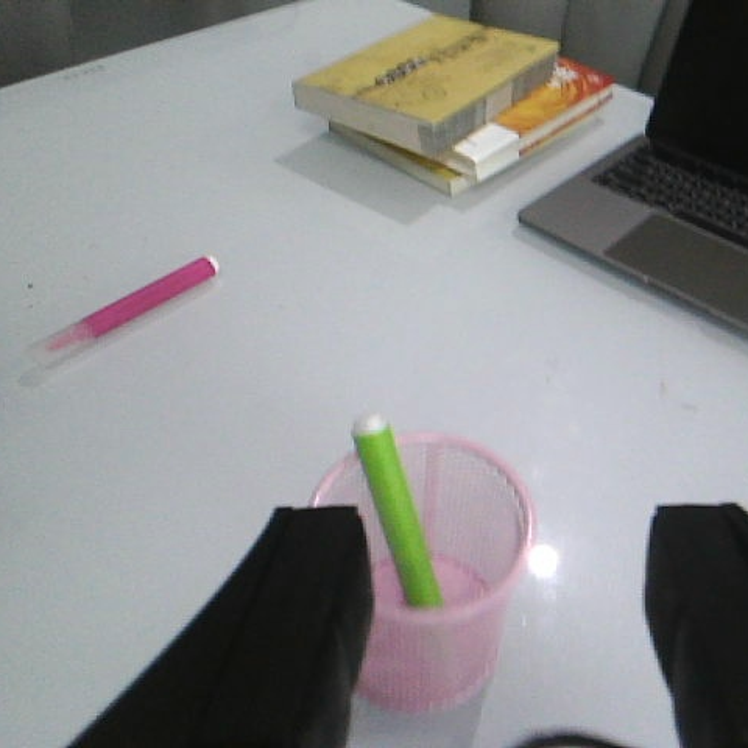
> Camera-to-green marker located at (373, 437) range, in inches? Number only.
12.0
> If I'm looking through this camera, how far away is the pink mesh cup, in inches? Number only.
13.6
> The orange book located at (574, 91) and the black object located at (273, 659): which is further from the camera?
orange book
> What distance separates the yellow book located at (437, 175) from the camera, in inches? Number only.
25.2
